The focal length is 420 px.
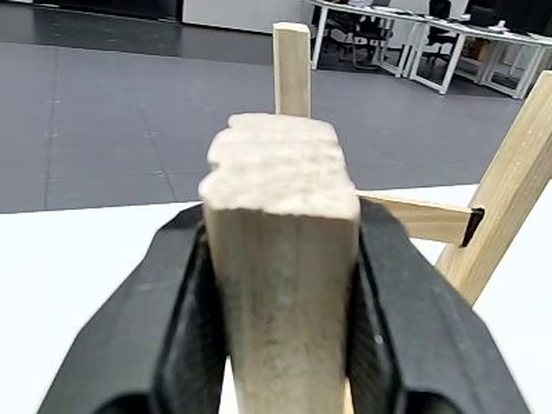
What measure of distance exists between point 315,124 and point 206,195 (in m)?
0.034

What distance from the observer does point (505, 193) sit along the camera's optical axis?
0.544 feet

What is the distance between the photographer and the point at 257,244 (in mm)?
65

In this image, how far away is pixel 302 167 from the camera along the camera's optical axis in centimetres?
7.2

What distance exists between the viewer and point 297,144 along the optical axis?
0.260 ft

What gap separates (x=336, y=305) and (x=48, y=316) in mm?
328

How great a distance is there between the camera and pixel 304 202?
0.064m

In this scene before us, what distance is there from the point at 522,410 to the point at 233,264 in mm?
43

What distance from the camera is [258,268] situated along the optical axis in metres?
0.067

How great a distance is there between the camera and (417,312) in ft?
0.184

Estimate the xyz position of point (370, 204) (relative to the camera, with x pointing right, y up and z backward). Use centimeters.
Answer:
(1.8, 0.0, -7.8)

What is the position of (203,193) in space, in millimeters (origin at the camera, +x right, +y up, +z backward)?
(-11, 2, -66)

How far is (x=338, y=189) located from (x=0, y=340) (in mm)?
330

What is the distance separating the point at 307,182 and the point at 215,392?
1.61 inches

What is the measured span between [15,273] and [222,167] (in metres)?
0.367

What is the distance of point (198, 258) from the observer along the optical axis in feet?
0.225

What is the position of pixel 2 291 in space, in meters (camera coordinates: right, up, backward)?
(-0.214, -0.067, -0.350)

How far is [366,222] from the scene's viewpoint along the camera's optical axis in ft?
0.237
